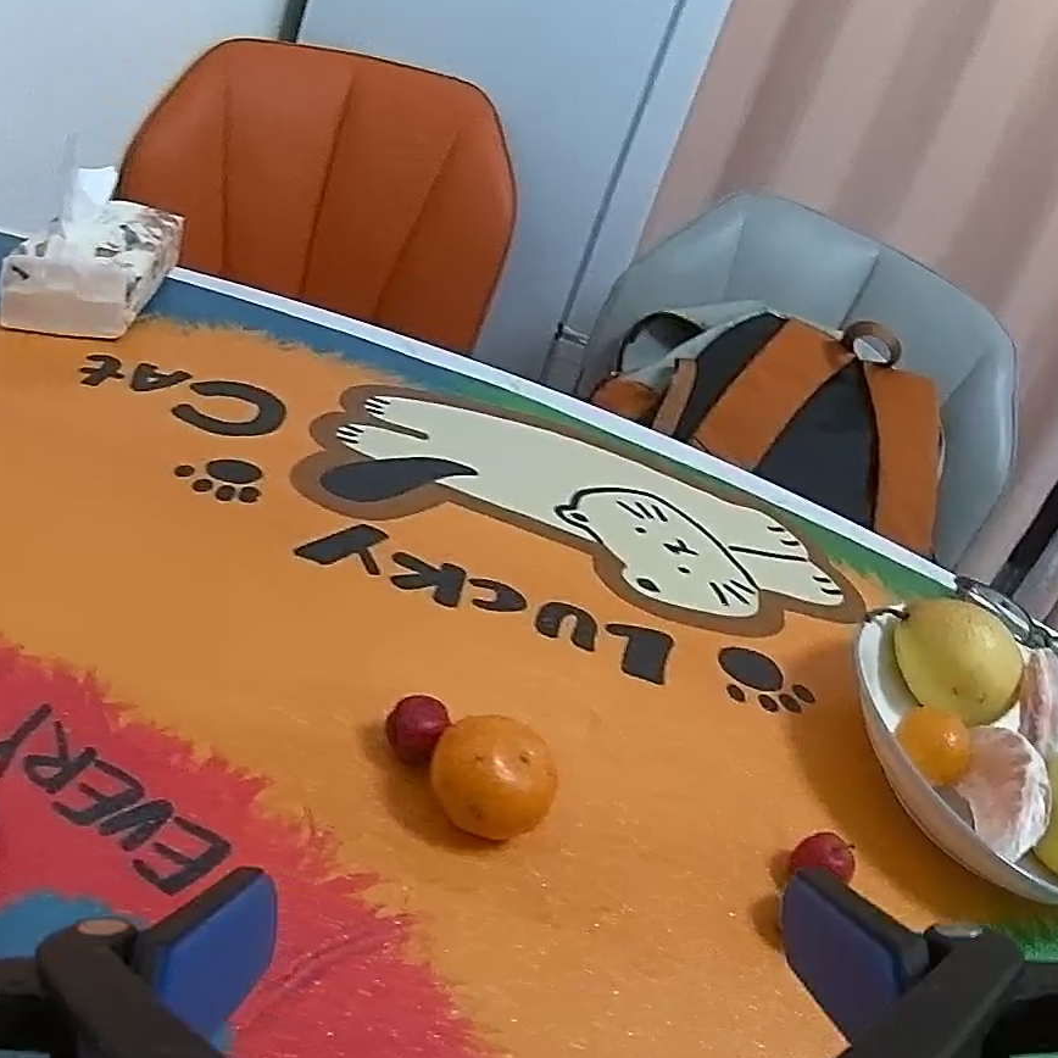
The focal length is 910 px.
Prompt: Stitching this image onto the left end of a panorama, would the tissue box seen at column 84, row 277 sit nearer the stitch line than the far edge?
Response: No

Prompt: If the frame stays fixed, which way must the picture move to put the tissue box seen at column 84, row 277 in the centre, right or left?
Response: Right

